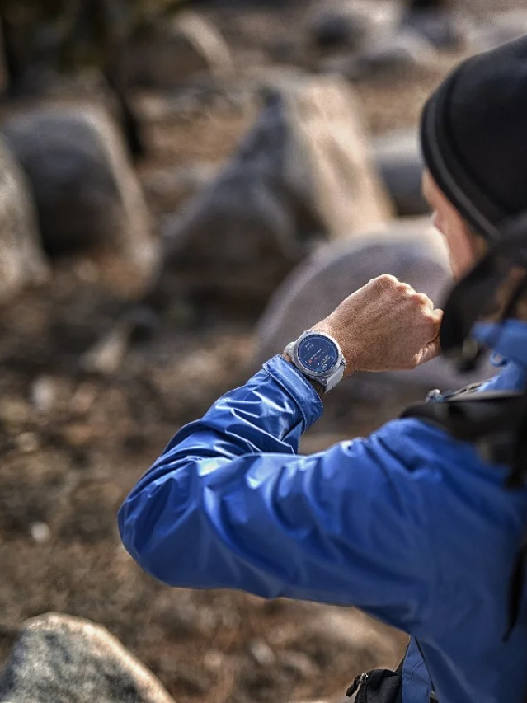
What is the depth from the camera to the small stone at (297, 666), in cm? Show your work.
Edge pixels: (280, 652), (318, 674)
Real size parallel to the image plane ≈ 14.0 cm
Size in the image = √((318 - 280)² + (674 - 652)²) = 44 px
Focal length ≈ 890 px
Depth = focal length · real size / size in the image = 890 · 14.0 / 44 = 283.2 cm
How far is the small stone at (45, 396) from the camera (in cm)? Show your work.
Edge pixels: (43, 375), (43, 412)
Real size parallel to the image plane ≈ 18.3 cm
Size in the image = 412 - 375 = 37 px
Depth = focal length · real size / size in the image = 890 · 18.3 / 37 = 440.2 cm
